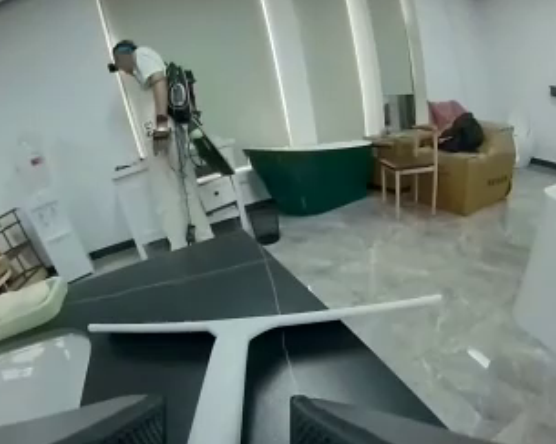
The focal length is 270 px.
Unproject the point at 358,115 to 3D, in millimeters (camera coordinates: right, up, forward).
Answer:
(989, 1299, 3336)

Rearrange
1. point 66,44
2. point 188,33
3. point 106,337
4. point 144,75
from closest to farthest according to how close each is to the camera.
point 106,337 < point 144,75 < point 66,44 < point 188,33

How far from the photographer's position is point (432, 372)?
3.128ft

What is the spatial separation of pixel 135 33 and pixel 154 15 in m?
0.26

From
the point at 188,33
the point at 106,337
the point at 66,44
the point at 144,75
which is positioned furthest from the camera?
the point at 188,33

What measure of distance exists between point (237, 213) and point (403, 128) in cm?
272.0

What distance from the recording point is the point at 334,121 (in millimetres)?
3228

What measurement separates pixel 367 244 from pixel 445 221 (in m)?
0.78

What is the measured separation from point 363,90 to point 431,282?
2.65 metres

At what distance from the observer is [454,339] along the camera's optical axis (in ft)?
3.56

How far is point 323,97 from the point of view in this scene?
309.7 cm

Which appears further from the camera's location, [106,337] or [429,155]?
[429,155]

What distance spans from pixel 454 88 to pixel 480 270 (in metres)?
3.35

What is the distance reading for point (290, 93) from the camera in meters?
2.89

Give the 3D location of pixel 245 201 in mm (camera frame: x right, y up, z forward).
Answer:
(-348, 230, 2971)

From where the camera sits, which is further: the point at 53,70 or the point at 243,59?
the point at 243,59

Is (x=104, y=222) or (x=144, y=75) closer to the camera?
(x=144, y=75)

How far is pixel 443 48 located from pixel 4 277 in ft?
17.78

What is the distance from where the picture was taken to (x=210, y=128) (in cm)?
273.7

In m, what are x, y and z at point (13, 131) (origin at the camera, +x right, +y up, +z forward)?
(-2.420, 0.968, 1.862)

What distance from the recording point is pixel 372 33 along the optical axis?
2.99 metres

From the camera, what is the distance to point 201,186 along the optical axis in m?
2.21

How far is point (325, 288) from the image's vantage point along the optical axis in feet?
5.06
